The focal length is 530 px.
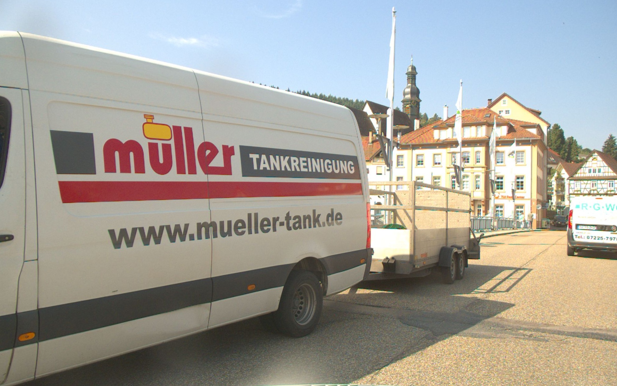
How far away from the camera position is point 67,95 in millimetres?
3672

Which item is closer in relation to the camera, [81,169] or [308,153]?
[81,169]

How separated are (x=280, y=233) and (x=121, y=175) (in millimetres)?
1873

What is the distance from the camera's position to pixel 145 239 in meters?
4.07

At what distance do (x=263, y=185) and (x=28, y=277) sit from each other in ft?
7.65

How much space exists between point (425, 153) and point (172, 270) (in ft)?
231

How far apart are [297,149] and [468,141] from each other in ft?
216

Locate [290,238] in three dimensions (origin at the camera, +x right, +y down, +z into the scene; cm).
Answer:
(-18, 45, 548)

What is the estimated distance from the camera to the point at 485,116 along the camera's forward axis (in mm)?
73115

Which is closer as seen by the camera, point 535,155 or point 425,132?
point 535,155

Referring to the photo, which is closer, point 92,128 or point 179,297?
point 92,128

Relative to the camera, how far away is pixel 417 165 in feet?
239

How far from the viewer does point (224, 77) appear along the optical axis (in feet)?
16.6

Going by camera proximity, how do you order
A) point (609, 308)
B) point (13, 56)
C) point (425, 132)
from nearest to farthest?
point (13, 56) < point (609, 308) < point (425, 132)

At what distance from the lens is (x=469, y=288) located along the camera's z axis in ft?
30.4

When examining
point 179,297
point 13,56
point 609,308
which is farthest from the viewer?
point 609,308

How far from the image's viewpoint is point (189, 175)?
450 cm

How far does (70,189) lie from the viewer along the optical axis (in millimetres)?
3619

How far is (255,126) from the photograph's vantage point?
5219mm

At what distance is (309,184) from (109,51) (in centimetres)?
253

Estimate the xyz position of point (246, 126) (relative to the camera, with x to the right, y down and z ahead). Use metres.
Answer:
(-0.60, -0.61, 5.10)

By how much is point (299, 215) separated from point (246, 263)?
91 centimetres

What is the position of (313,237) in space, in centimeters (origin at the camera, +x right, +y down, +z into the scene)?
(5, 47, 578)
